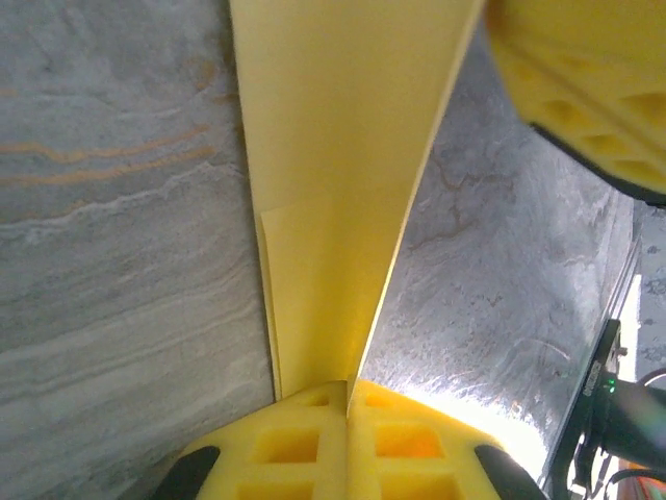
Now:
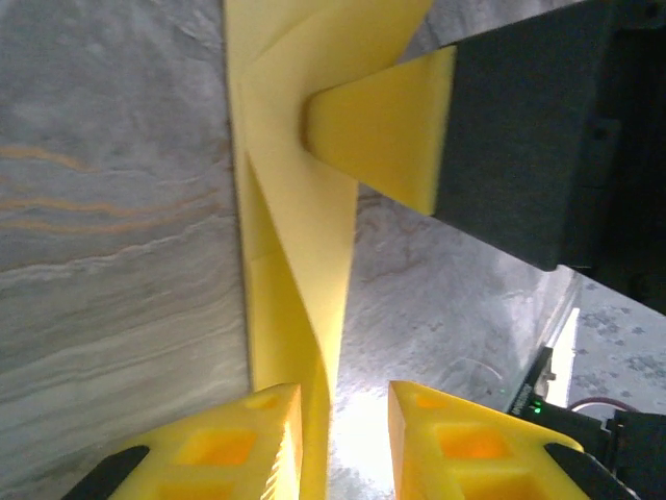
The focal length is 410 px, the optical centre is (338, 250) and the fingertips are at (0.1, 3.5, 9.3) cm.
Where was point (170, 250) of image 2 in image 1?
[147, 210]
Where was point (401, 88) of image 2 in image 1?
out of view
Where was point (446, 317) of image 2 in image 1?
[506, 289]
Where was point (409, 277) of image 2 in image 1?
[461, 243]
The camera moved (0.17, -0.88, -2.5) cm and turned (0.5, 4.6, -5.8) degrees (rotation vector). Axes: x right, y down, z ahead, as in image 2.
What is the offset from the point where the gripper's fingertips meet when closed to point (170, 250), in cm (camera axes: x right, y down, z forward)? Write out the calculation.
Same point in image 1: (147, 210)
Lens distortion: small
With the camera's turn undone = (147, 210) rotated by (-0.5, -4.6, 5.8) degrees = (111, 190)
Shift in y = 190 - 250 = -60 px
Pixels from centre = 190 - 250 = -60 px
Depth = (focal length * move down - pixels from centre * move ahead) / shift = (410 * (-0.88) - (-60) * (-2.5)) / (-60) = (-360.8 - 150) / (-60) = -510.8 / (-60) = 8.5 cm
Right of the camera = (x - centre x) * depth / focal length = (170 - 338) * 8.5 / 410 = -3.5 cm
Down from the camera = (y - centre y) * depth / focal length = (250 - 250) * 8.5 / 410 = 0.0 cm
Offset = (right, down, depth) - fingertips = (-3.5, 0.0, 8.5) - (0.1, 3.5, 9.3) = (-3.6, -3.5, -0.8) cm
If I closed now, would that point be between the fingertips? no
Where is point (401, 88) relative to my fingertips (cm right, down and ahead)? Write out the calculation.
Same point in image 1: out of view, so can't triangulate
Depth ~ 8.7 cm
Right of the camera = (x - centre x) * depth / focal length = (401 - 338) * 8.7 / 410 = 1.3 cm
Down from the camera = (y - centre y) * depth / focal length = (88 - 250) * 8.7 / 410 = -3.4 cm
Offset = (right, down, depth) - fingertips = (1.3, -3.4, 8.7) - (0.1, 3.5, 9.3) = (1.2, -6.9, -0.6) cm
If I closed now, would that point be between the fingertips? no
